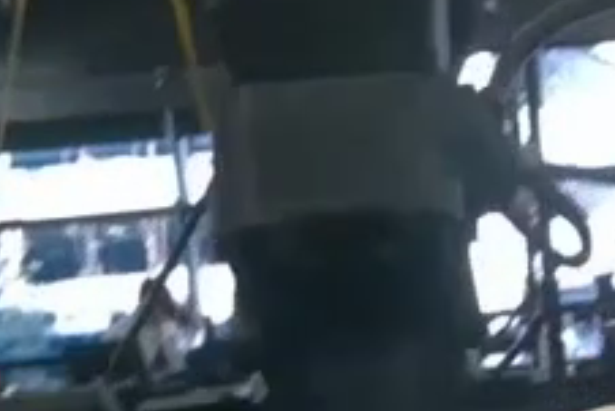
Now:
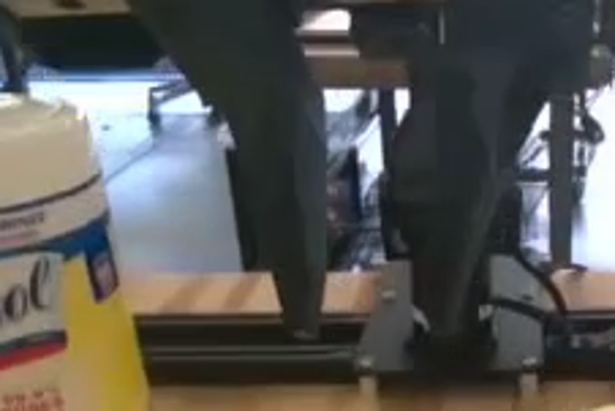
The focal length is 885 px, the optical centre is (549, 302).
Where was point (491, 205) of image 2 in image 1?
moved
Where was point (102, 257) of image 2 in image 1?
out of view
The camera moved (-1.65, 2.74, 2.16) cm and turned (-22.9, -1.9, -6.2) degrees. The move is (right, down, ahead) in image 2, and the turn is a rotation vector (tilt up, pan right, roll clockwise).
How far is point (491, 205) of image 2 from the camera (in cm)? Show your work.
Same point in image 1: it moved, so can't triangulate
Estimated depth ≈ 19.0 cm
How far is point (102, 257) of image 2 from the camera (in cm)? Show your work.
Same point in image 1: out of view, so can't triangulate
Estimated depth ≈ 45.1 cm
